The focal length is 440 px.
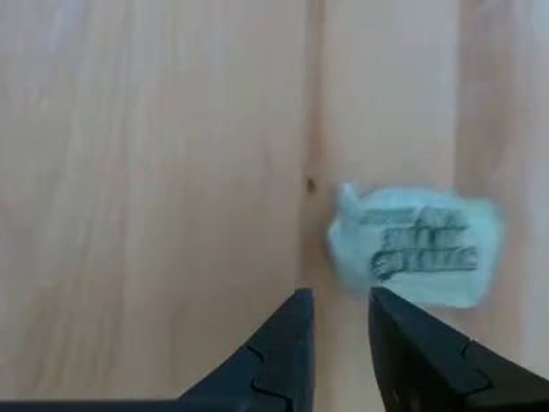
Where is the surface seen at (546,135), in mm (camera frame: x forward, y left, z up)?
(139, -90, 23)

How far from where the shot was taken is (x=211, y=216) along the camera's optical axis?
4.57 inches

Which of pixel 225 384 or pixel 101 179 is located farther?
pixel 101 179

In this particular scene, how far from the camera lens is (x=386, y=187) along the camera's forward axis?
0.125 metres

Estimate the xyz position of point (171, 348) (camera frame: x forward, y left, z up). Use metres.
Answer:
(0.111, 0.026, -0.036)

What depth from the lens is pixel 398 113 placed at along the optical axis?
12.8 centimetres

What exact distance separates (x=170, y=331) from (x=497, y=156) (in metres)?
0.110

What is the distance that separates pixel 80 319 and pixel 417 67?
0.116 m

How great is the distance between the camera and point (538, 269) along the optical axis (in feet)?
0.445

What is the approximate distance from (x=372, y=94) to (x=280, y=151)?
0.033m

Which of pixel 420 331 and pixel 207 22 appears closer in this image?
pixel 420 331

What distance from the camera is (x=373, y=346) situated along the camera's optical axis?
0.320 feet

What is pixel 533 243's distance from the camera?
0.445 feet

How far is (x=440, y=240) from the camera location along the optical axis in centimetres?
12.3

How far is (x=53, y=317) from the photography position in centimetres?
10.6

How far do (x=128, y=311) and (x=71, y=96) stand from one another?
0.055m
